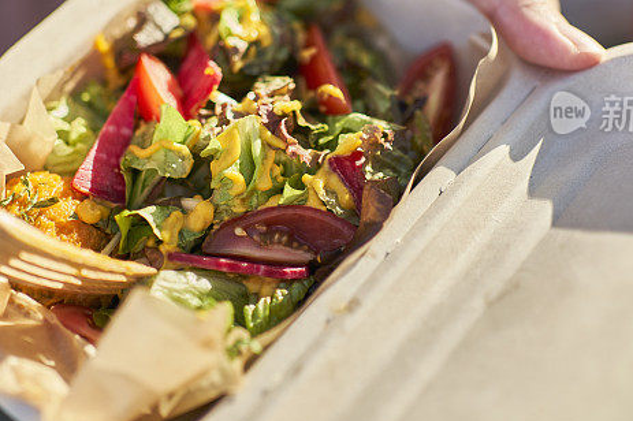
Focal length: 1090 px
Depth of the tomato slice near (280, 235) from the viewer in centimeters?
I'd say 33.2 centimetres.
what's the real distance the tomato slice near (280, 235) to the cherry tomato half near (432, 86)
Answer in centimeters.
Just about 8.3 centimetres.
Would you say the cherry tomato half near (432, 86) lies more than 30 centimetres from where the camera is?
yes
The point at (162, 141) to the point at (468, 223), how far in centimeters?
That's roughly 9.7 centimetres.
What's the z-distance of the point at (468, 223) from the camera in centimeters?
The point at (468, 223) sits about 31.9 centimetres away.
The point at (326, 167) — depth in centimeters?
Looks like 33.9 centimetres.
